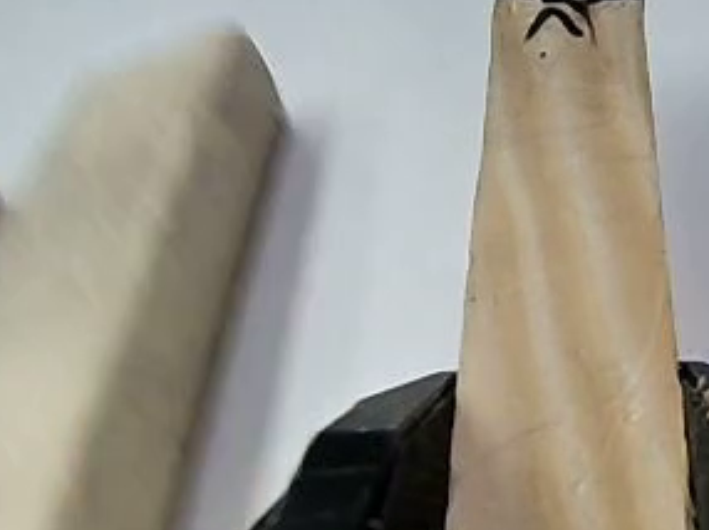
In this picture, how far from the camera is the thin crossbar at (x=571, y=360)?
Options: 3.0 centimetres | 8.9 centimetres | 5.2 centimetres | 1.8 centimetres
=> 8.9 centimetres
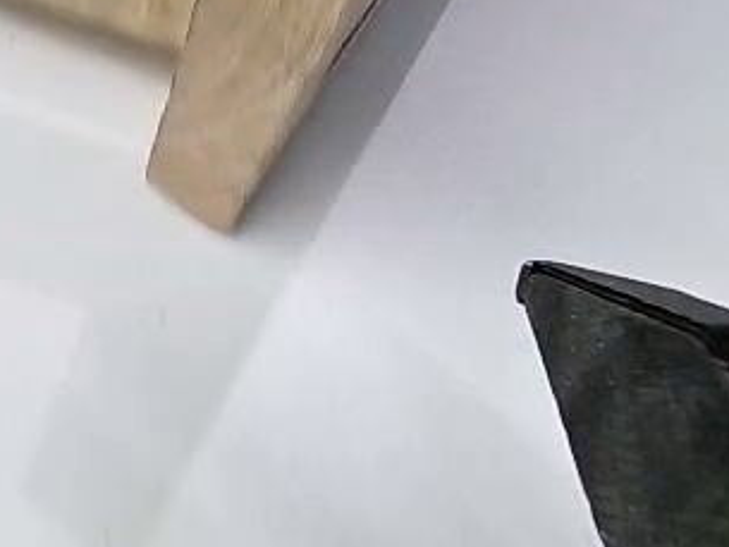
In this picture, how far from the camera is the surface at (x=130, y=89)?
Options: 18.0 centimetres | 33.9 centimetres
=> 18.0 centimetres
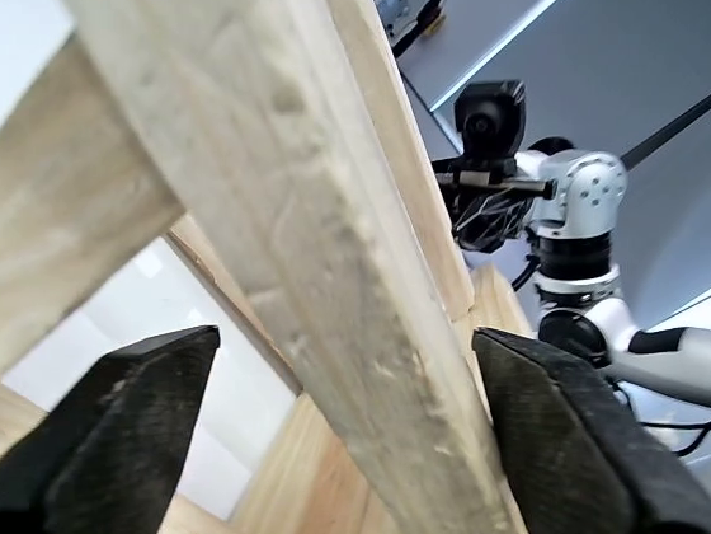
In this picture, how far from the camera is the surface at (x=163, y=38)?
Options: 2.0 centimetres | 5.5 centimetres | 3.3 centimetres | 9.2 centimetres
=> 5.5 centimetres
